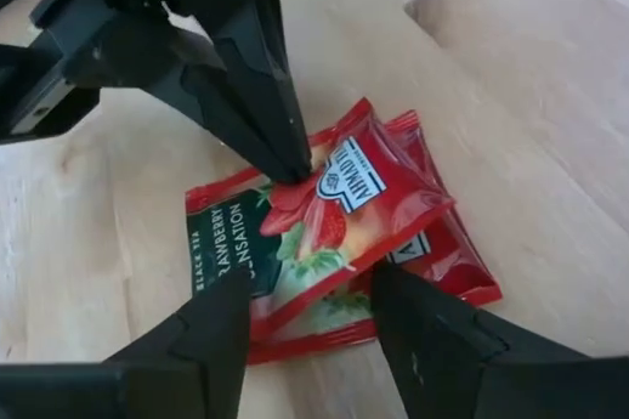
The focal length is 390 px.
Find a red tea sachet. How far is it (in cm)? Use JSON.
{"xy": [307, 231], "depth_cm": 11.1}
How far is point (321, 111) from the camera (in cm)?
14.3
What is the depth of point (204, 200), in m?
0.139
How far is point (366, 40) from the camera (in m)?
0.149
